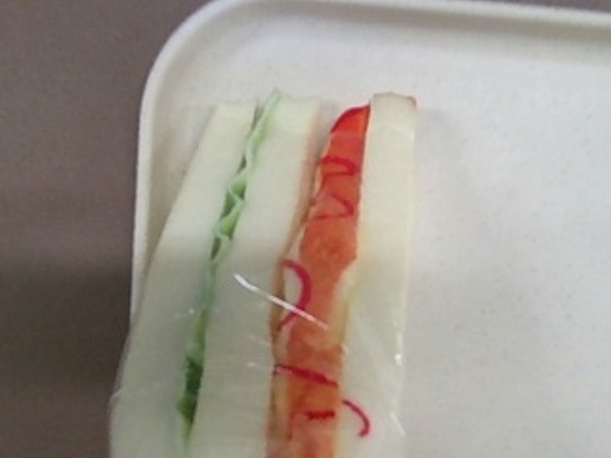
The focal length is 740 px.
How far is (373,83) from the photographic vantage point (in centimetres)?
18.7

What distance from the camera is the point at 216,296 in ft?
0.43

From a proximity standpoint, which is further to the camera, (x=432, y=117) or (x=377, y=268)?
(x=432, y=117)

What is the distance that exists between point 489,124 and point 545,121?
1.4 cm

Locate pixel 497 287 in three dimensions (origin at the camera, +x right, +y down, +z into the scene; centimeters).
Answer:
(4.9, 1.5, 18.6)

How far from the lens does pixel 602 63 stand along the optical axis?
18.5 centimetres

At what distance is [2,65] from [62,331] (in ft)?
0.23

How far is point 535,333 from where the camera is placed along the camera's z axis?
0.609ft

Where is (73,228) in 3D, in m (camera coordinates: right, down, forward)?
(-0.061, 0.000, 0.199)

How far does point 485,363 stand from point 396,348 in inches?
2.58

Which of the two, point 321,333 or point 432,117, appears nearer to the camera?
point 321,333

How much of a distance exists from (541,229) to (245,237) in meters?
0.08

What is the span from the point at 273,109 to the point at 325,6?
0.116 feet

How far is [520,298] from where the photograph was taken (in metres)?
0.19

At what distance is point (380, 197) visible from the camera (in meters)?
0.15

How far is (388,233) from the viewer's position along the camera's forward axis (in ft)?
0.47

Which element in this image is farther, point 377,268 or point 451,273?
point 451,273

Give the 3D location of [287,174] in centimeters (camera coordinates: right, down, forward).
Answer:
(-0.3, -1.1, 15.3)

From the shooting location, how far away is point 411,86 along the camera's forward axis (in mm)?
187

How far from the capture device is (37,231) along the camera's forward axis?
20.0 cm

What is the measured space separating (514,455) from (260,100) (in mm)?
112
